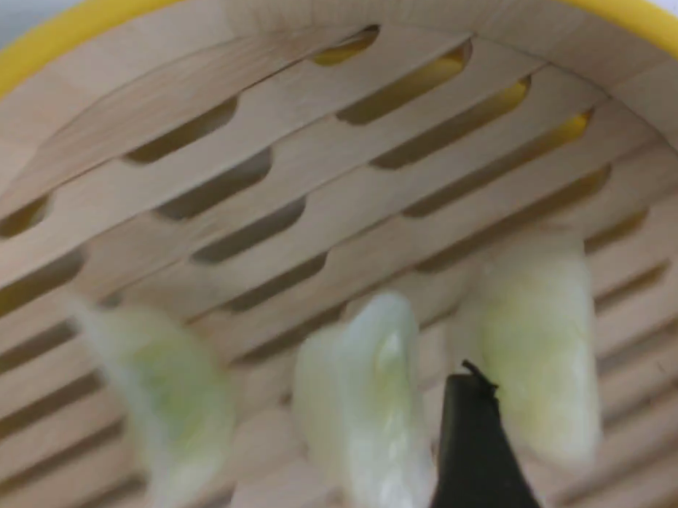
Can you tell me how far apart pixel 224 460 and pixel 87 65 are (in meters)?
0.096

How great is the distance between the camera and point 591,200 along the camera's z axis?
0.162 m

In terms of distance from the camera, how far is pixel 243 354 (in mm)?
161

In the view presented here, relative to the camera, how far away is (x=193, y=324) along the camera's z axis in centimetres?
15.8

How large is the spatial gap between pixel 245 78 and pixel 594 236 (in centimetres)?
9.3

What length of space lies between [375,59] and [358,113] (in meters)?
0.013

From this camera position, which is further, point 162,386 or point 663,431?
point 663,431

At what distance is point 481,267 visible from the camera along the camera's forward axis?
162 mm

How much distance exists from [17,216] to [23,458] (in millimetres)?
59

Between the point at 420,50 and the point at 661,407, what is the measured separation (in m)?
0.108

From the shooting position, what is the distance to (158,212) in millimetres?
158

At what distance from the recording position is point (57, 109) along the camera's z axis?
141 mm

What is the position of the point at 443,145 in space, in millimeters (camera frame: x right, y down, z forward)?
(26, -27, 161)

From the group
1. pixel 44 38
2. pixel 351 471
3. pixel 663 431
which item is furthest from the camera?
pixel 663 431

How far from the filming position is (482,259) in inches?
6.38

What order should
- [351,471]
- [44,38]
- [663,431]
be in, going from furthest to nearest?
[663,431], [351,471], [44,38]

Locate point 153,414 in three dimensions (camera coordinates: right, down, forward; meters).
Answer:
(-0.040, 0.035, 0.142)

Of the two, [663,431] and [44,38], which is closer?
[44,38]

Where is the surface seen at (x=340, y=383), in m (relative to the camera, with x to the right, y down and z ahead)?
(0.000, 0.028, 0.139)

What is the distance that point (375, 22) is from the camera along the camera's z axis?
0.152m

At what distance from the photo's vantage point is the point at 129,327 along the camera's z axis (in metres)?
0.147

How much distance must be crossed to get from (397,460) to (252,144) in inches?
3.22
